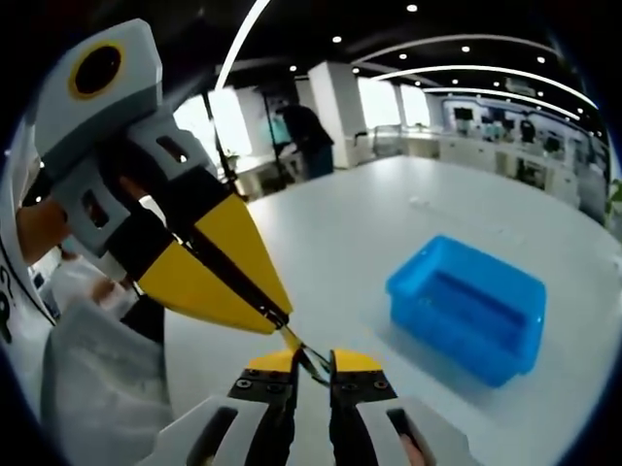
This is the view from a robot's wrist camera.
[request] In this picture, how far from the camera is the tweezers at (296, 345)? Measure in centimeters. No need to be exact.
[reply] 9 centimetres
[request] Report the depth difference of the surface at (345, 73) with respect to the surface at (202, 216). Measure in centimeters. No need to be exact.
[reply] 264 centimetres
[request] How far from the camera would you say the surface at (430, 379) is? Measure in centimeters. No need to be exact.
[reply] 14 centimetres
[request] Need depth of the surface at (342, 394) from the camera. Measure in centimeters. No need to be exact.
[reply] 6 centimetres
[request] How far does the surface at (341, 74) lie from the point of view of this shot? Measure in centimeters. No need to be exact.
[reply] 269 centimetres
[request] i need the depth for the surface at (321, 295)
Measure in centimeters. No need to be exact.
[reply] 27 centimetres
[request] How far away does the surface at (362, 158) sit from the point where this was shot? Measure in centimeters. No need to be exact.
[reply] 314 centimetres
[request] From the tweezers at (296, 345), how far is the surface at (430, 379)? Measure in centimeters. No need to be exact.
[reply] 15 centimetres
